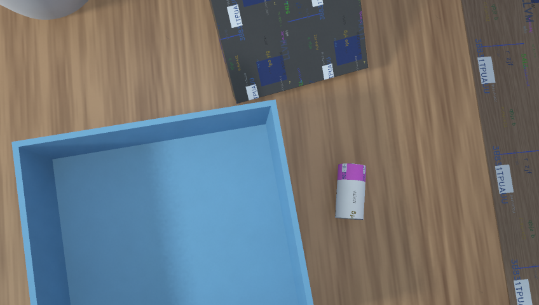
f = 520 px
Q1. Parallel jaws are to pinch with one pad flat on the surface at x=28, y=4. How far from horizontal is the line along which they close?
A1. roughly 6°

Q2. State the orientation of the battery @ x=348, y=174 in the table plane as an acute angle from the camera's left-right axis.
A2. roughly 85°

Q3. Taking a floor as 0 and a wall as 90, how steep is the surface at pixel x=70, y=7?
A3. roughly 79°

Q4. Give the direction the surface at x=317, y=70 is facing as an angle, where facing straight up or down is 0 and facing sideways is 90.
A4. roughly 35°

